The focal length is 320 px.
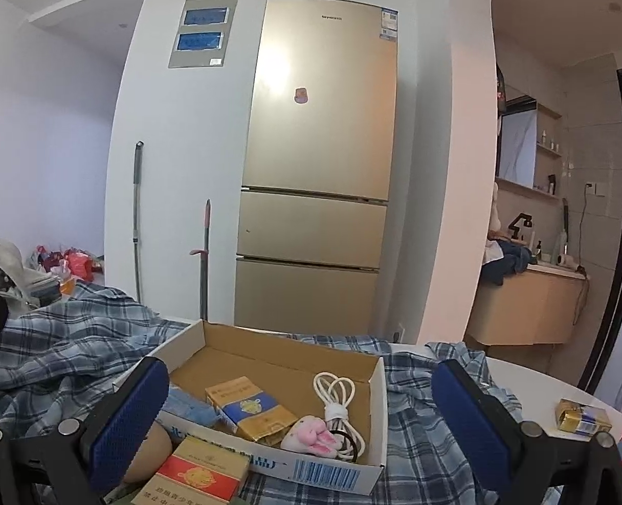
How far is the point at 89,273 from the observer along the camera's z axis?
2.43m

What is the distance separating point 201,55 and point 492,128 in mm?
1497

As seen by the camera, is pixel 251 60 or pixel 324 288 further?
pixel 251 60

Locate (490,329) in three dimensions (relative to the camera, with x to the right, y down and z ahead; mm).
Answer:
(841, 347, 1259)

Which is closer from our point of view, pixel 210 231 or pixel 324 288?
pixel 324 288

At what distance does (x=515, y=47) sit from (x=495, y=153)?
1.15 meters

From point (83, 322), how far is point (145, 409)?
0.38m

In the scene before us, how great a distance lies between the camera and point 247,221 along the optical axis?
1079mm

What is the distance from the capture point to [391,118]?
3.384 ft

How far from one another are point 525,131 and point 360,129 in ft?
4.46

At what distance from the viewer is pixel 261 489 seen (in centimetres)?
18.8

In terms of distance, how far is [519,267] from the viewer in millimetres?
1146

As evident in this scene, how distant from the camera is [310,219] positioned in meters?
1.08

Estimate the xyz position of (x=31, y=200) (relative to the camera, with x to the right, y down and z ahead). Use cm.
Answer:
(-247.3, -51.2, 195.1)

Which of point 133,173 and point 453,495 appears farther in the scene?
point 133,173

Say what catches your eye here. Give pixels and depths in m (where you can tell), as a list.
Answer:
- gold-blue pack (248, 406): 0.265 m
- white cable (336, 393)
- pink plush toy (312, 432): 0.227 m
- red-and-gold carton (192, 488): 0.150 m
- small gold pack (583, 419)

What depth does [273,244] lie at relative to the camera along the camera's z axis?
109.5 cm

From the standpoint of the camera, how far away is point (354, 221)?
3.570 feet
